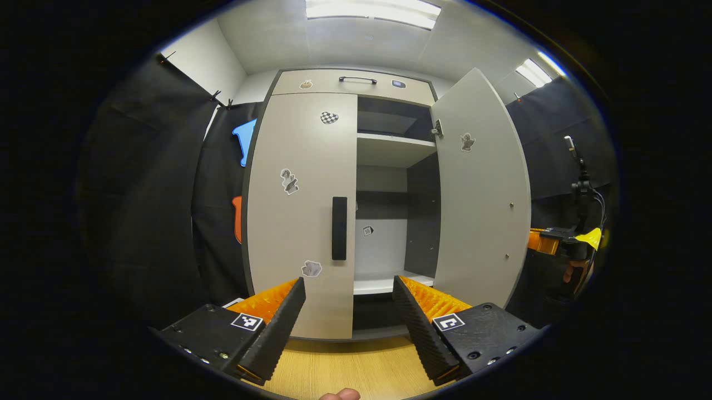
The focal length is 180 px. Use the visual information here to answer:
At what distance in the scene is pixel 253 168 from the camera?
359 mm

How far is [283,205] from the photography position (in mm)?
365

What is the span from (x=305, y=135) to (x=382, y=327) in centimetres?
74.0

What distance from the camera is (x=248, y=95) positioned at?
0.98m

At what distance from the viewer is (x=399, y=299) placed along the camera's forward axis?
0.402ft

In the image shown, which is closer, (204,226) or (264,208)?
(264,208)

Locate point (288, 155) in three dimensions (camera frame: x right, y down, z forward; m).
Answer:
(-0.152, -0.124, 0.374)

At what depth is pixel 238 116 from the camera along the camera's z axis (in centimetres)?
81.9

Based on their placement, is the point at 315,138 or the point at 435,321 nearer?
the point at 435,321

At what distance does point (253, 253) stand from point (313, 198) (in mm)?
204

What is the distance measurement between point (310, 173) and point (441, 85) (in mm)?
2131

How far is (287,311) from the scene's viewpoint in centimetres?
9.2

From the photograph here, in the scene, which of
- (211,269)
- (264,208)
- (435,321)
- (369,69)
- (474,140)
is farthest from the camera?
(211,269)

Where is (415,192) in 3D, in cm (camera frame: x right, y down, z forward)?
(22.4, -4.4, 63.8)

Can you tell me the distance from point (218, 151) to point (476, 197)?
1.19 meters

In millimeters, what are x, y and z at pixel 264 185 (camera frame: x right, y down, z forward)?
(-204, -43, 361)

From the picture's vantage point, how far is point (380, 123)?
600mm

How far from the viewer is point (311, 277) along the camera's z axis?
14.24 inches

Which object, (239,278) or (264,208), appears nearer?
(264,208)

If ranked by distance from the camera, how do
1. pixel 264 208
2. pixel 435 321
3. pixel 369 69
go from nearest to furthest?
1. pixel 435 321
2. pixel 264 208
3. pixel 369 69

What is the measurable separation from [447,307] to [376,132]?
715mm

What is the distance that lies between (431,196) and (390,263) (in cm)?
38.0

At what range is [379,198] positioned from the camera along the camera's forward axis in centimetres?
69.9
